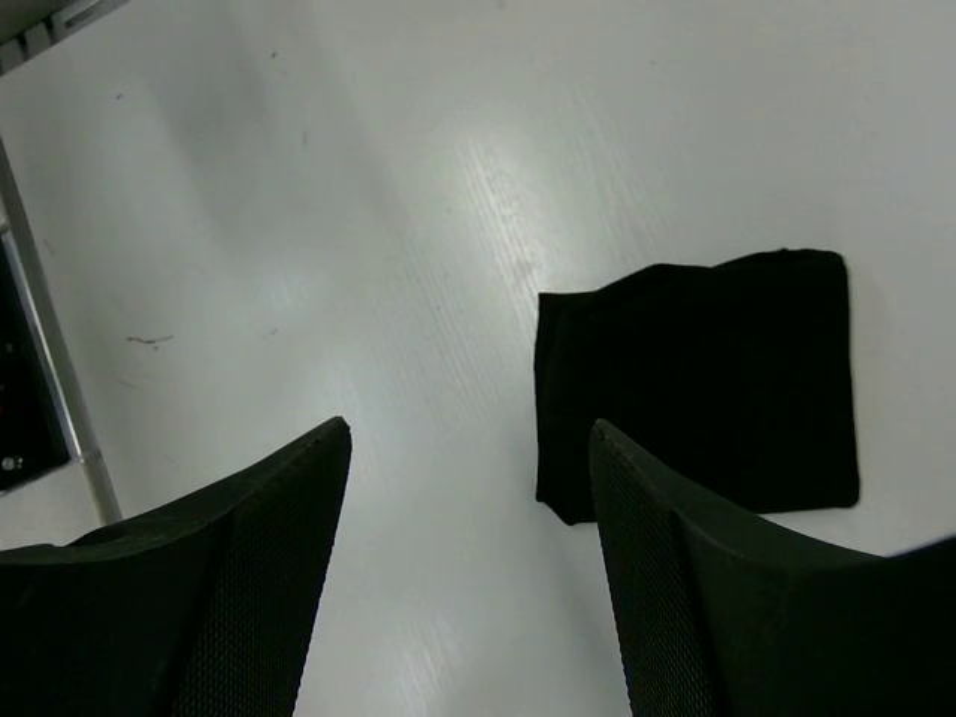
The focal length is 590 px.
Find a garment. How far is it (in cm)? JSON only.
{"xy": [719, 365], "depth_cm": 36.0}
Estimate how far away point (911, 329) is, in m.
0.35
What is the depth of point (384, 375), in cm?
41.0
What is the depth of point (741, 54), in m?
0.38
